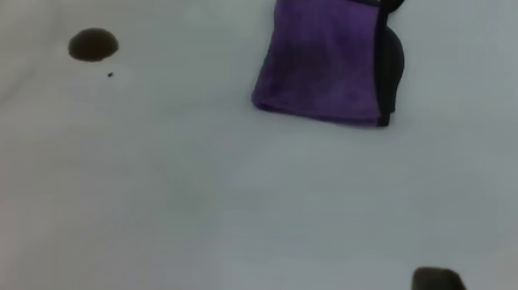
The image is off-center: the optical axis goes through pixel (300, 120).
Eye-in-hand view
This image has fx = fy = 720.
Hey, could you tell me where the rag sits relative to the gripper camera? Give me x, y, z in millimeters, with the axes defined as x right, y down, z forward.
(20, -52, 580)

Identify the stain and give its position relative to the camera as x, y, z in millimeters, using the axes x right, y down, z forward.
(-171, -63, 596)

